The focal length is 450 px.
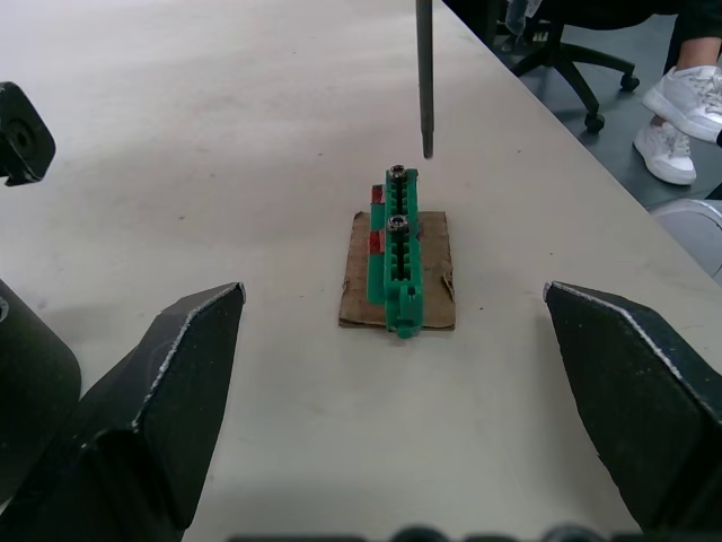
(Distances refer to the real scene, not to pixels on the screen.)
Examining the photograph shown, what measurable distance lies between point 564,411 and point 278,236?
0.282 feet

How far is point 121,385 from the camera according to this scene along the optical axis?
61mm

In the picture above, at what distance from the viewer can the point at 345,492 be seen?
0.080m

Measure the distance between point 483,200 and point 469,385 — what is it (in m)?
0.063

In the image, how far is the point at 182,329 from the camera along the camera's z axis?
72mm

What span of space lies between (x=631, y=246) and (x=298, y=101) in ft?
0.453

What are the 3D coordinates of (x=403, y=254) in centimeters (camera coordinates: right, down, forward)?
(1.0, -0.3, 10.7)

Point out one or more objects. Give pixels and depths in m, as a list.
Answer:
- small green block [396, 254]: 0.107 m

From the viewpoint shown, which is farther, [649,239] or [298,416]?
[649,239]

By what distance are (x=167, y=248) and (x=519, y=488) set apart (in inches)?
4.26

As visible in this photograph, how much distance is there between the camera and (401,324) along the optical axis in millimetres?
102

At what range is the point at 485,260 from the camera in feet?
0.386

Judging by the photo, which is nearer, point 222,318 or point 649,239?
point 222,318

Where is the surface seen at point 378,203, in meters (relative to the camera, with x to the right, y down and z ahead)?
(0.005, -0.018, 0.123)

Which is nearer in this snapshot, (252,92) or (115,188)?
(115,188)

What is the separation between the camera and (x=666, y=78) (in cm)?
100.8

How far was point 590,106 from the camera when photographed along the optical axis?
135.0 centimetres

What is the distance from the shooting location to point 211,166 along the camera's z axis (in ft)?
0.519
